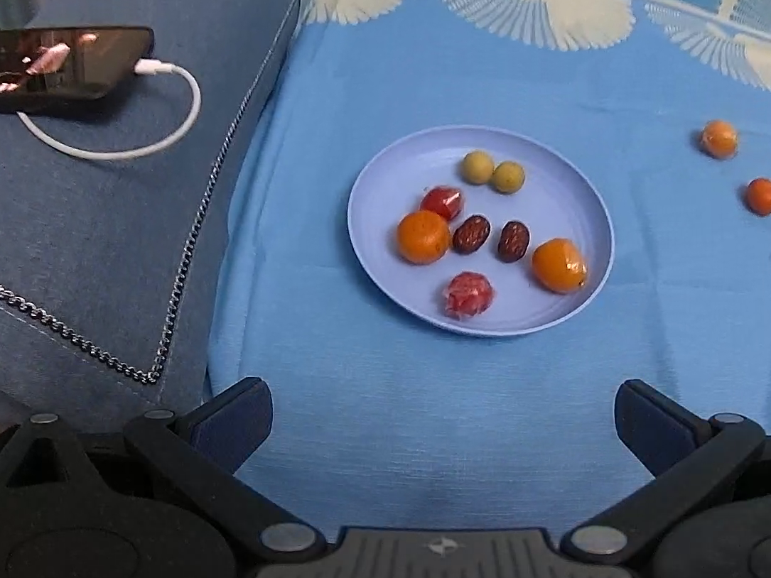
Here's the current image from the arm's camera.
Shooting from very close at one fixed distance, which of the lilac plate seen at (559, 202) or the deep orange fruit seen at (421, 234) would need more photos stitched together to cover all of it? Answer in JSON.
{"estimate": "the lilac plate"}
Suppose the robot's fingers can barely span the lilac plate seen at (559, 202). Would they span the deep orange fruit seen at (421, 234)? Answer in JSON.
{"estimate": "yes"}
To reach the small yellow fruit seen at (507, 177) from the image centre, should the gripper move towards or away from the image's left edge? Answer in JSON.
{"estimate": "away from"}
